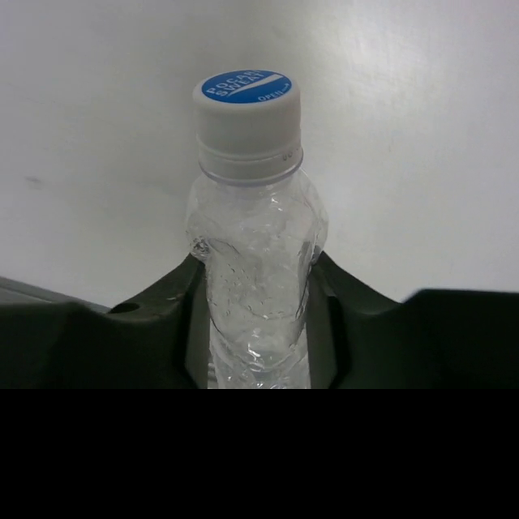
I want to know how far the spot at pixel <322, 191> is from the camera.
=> The spot at pixel <322, 191> sits about 22.4 cm away.
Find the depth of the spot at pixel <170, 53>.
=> Close to 18.1 cm.
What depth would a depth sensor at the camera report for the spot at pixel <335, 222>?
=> Maybe 23.8 cm.
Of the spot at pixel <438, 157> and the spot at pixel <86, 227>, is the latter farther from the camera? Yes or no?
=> yes
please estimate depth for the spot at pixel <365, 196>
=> Depth: 22.5 cm.
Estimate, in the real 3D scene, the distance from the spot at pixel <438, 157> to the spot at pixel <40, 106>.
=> Best guess: 25.9 cm.
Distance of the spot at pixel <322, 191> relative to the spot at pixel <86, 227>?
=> Around 18.4 cm, point to point.
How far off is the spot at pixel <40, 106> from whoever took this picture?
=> Approximately 20.0 cm.
